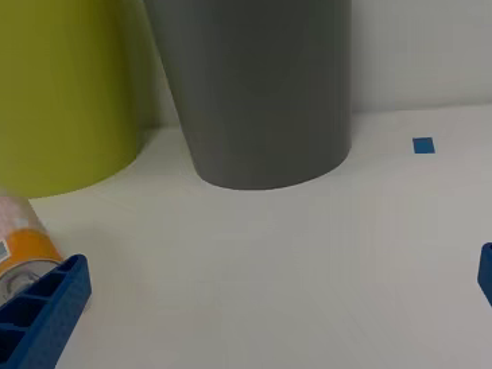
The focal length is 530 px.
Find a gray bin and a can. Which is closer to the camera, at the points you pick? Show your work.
Gray bin: at (252, 50), depth ≈ 41.4 cm
Can: at (0, 247), depth ≈ 32.3 cm
Comparison: 32.3 < 41.4
Closer: can
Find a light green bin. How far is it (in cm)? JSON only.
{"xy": [47, 68], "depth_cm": 46.4}
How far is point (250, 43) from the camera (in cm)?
41.1
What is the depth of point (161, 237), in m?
0.408
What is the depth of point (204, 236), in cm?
40.3
